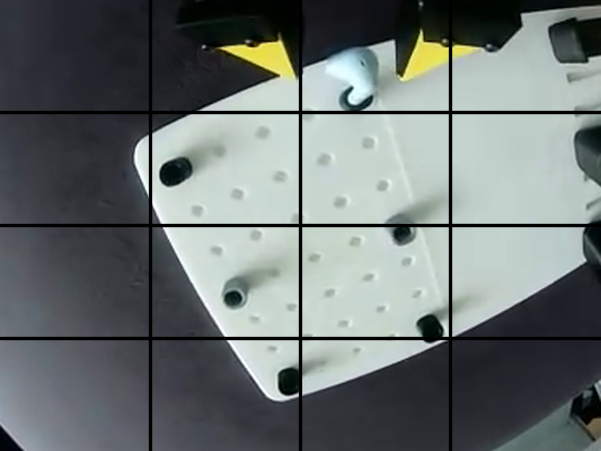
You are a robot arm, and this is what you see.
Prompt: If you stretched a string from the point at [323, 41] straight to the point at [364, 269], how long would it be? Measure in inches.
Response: 4.2

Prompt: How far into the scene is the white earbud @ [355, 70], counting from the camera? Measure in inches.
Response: 4.0

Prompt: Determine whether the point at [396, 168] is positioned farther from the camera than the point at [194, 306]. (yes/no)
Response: no

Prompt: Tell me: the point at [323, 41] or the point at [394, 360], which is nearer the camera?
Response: point at [323, 41]

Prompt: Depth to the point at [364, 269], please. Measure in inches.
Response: 6.3

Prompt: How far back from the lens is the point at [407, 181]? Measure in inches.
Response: 5.8

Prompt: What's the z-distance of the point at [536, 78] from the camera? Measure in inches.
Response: 5.2

